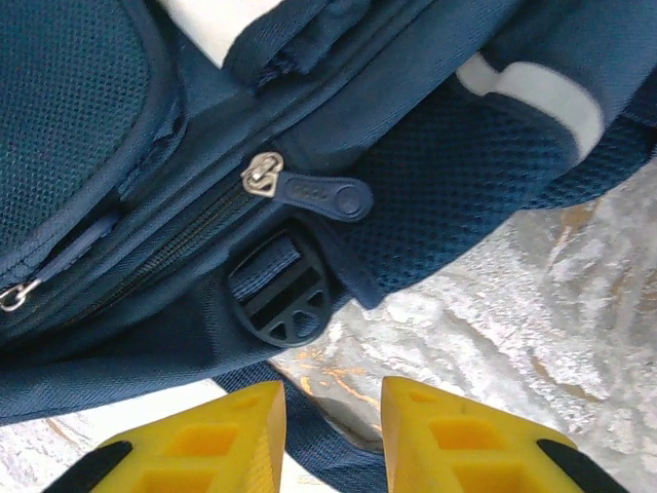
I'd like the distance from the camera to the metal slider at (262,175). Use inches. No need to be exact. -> roughly 5 in
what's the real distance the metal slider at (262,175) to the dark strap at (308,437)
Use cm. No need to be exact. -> roughly 13 cm
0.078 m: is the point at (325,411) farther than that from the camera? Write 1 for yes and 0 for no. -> 1
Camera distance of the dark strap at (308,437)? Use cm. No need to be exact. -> roughly 19 cm
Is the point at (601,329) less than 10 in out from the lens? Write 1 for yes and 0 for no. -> 1
